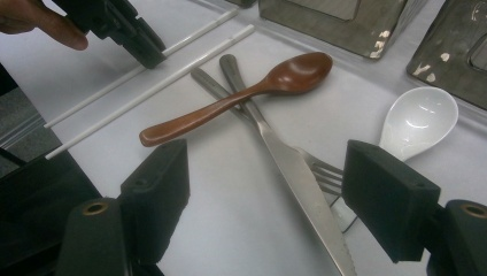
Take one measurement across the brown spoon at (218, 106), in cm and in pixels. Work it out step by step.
Physical size ≈ 17.7 cm
Edges: (141, 138), (332, 61)
Size in the image = √((332 − 141)² + (138 − 61)²) = 206 px
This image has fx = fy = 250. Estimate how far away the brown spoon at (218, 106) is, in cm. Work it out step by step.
Distance = focal length × physical size ÷ size in the image = 250 × 17.7 ÷ 206 = 21.5 cm
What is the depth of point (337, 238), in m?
0.142
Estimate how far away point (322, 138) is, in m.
0.204
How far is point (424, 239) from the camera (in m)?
0.068
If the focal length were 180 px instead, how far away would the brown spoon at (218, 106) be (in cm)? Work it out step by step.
Distance = focal length × physical size ÷ size in the image = 180 × 17.7 ÷ 206 = 15.5 cm
